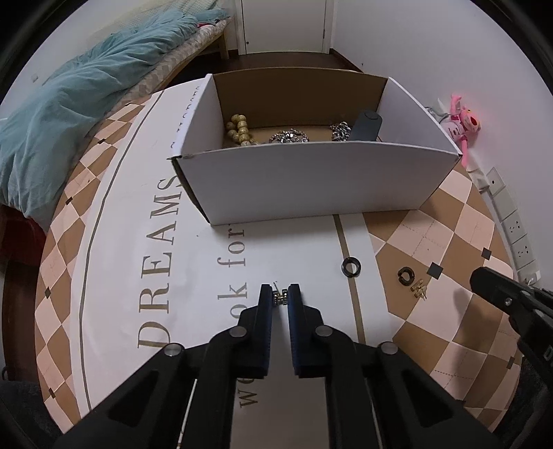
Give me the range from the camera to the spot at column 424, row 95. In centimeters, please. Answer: Roughly 64.5 cm.
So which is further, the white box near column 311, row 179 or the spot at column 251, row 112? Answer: The spot at column 251, row 112.
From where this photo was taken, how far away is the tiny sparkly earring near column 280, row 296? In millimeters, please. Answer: Roughly 127 mm.
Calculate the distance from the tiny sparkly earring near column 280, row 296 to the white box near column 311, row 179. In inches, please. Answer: Roughly 2.8 in.
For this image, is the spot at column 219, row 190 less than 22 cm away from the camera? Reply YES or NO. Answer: YES.
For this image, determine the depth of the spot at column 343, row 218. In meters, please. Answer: Roughly 0.151 m.
